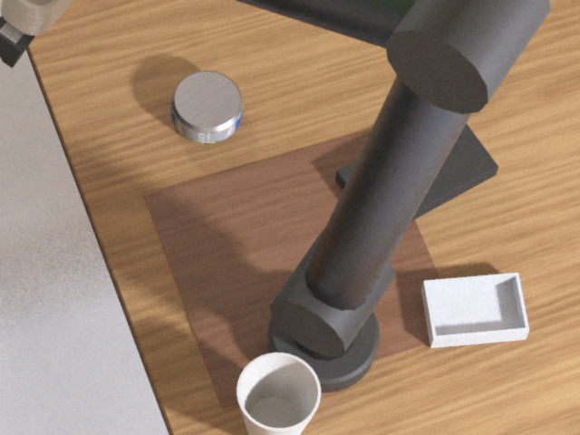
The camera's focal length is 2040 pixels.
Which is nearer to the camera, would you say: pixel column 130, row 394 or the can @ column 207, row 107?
can @ column 207, row 107
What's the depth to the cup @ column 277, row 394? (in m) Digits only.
2.27
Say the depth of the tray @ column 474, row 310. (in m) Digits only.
2.34
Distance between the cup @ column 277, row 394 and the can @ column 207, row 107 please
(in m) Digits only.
0.36
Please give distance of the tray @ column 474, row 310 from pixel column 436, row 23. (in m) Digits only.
0.80
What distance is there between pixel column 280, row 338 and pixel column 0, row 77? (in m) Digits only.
1.24
